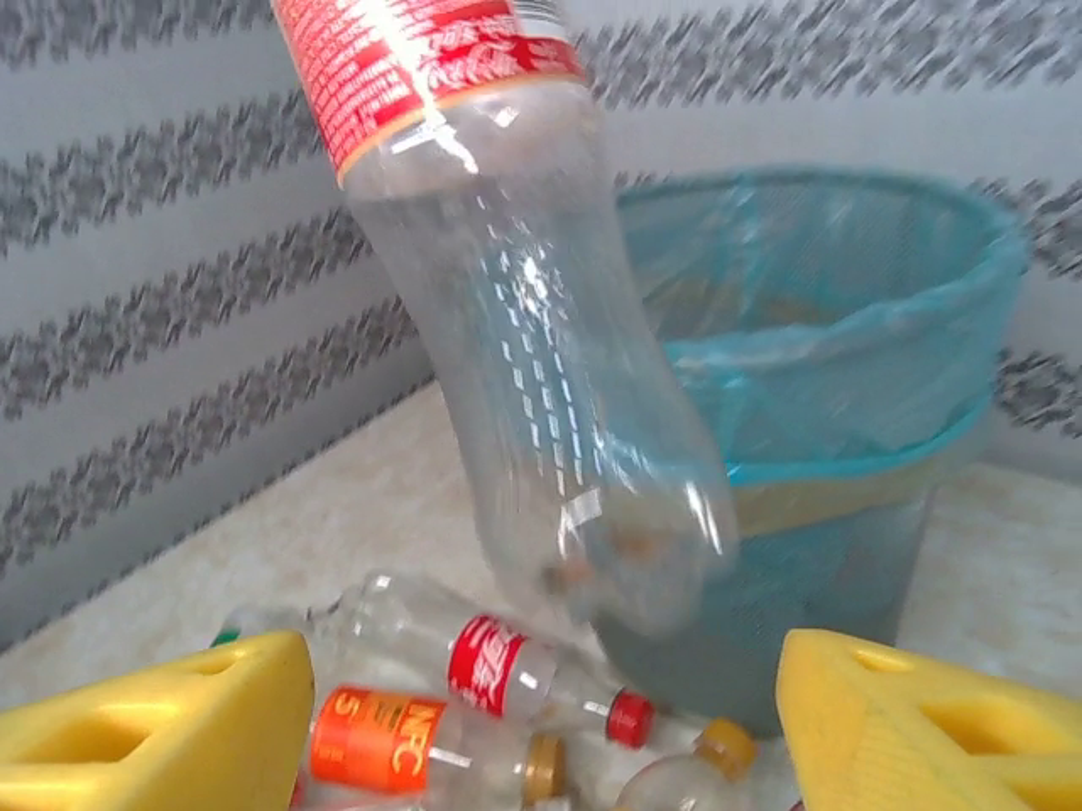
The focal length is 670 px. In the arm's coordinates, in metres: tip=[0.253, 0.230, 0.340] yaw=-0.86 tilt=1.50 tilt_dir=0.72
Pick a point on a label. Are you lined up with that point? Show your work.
Label: at (381, 63)
Spot straight below the gripper: below the picture
Gap right in the picture ≈ -0.019 m
Gap up in the picture ≈ 0.089 m
Picture right, in the arm's axes = (cos(yaw), sin(yaw)) = (cos(-0.86), sin(-0.86)) = (0.652, -0.758)
Picture up, in the arm's axes = (-sin(yaw), cos(yaw)) = (0.758, 0.652)
Move = gap right × picture right + gap up × picture up = -0.019 × (0.652, -0.758) + 0.089 × (0.758, 0.652) = (0.055, 0.072) m
New position = tip + move = (0.253, 0.230) + (0.055, 0.072) = (0.308, 0.302) m
Distance to move = √(0.055² + 0.072²) = 0.091 m
Lined up (within 0.02 m)? 0.091 ≥ 0.02, so no
